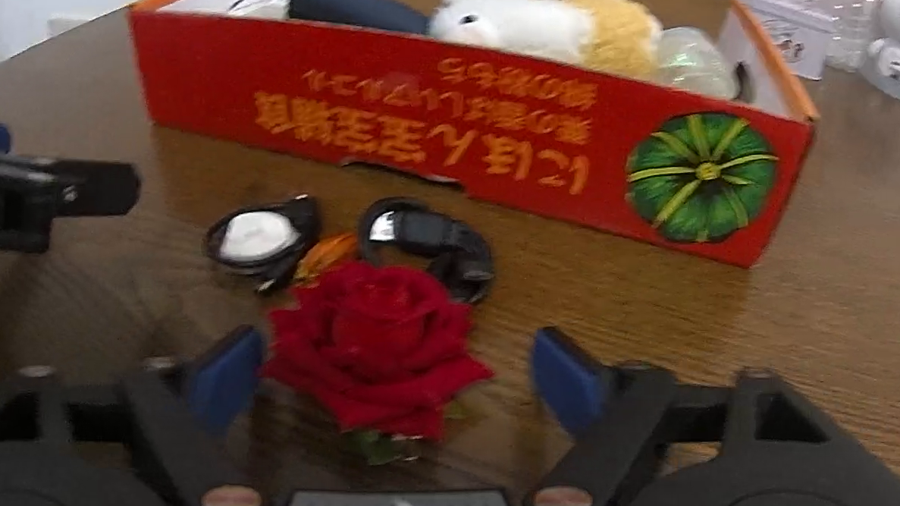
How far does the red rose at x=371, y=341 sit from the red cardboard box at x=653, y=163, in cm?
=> 13.0 centimetres
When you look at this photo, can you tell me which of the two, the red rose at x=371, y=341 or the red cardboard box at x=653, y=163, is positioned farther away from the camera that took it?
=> the red cardboard box
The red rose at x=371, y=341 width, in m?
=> 0.052 metres
